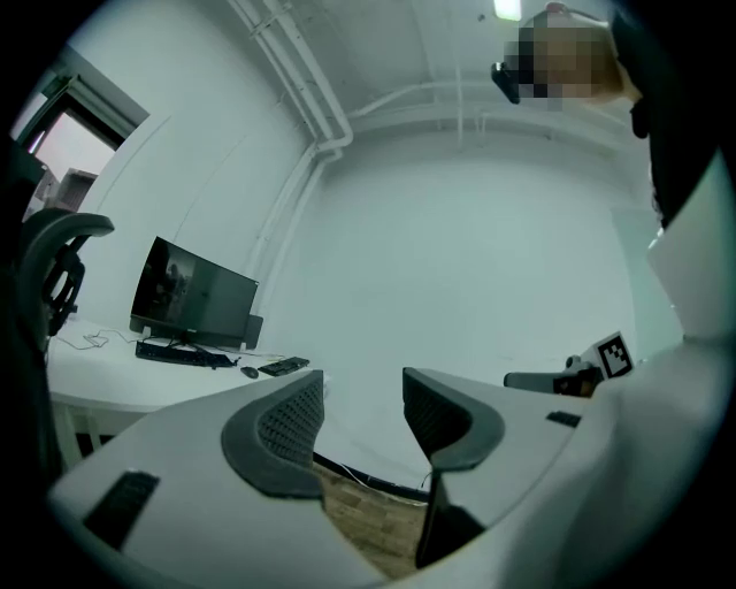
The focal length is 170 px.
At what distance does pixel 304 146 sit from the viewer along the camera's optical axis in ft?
4.425

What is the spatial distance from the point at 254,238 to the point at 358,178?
120.6cm

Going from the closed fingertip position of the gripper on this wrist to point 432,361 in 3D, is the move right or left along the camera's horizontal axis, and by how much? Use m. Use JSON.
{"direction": "right", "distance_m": 0.396}

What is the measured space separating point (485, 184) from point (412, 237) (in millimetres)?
830

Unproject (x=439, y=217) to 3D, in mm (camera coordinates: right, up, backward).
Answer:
(561, 563, -1216)

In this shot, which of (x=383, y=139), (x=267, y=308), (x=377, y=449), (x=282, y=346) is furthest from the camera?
(x=383, y=139)

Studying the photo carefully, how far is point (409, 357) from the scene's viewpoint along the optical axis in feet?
3.381

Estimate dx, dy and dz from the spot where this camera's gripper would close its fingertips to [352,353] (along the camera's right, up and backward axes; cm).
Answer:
(-10.7, -38.2, -105.1)

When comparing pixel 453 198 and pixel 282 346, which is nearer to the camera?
pixel 453 198

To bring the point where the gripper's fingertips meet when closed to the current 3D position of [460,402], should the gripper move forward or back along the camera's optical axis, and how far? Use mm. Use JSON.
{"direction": "back", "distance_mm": 56}

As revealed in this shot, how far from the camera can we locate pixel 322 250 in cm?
151.5

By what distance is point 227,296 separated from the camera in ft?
2.611

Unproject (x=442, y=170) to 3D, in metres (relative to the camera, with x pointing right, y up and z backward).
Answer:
(0.692, 1.108, -1.331)

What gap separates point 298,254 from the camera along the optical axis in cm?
159.0

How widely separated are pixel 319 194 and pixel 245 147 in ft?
3.008

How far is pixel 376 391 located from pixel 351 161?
7.727 ft

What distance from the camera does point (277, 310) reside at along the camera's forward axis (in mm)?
1429

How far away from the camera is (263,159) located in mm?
1030

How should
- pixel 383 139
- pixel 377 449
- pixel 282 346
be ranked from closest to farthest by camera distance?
1. pixel 377 449
2. pixel 282 346
3. pixel 383 139

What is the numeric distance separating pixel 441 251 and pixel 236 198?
4.814 feet

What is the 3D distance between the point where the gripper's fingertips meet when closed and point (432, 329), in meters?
1.024

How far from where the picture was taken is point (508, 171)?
110.6cm

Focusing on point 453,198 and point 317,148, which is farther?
point 317,148

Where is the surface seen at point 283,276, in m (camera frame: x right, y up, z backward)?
(-0.743, 0.130, -1.456)

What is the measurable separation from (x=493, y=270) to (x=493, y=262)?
0.059 metres

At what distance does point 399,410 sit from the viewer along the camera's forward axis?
0.950 metres

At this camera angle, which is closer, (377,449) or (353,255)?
(377,449)
